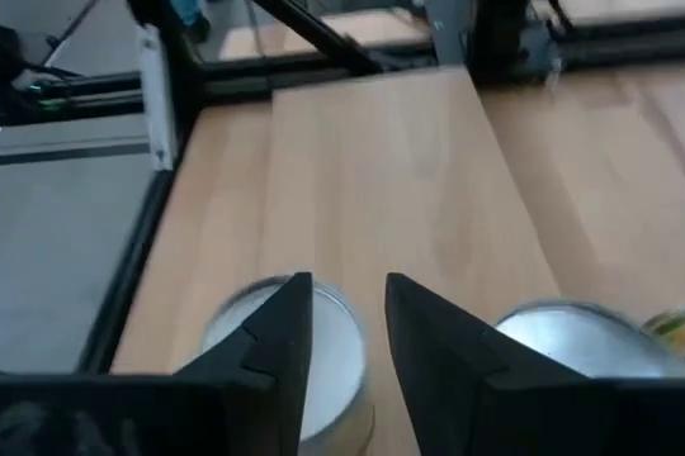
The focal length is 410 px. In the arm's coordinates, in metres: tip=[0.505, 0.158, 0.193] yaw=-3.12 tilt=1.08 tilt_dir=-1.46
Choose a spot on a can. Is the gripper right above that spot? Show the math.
Can: pixel (338, 407)
Going straight down, the gripper lands at: (369, 370)
Offset right in the picture ≈ -0.012 m
Offset up in the picture ≈ -0.012 m
Picture right, in the arm's axes = (cos(yaw), sin(yaw)) = (cos(-3.12), sin(-3.12)) = (-1.000, -0.022)
Picture up, in the arm's axes = (-sin(yaw), cos(yaw)) = (0.022, -1.000)
Move = offset right * picture right + offset up * picture up = -0.012 * (-1.000, -0.022) + (-0.012) * (0.022, -1.000) = (0.012, 0.012) m
Target = tip + move = (0.505, 0.158) + (0.012, 0.012) = (0.517, 0.170) m
Distance to move = sqrt(0.012^2 + 0.012^2) = 0.017 m
Lined up (within 0.02 m)? 0.017 < 0.02, so yes
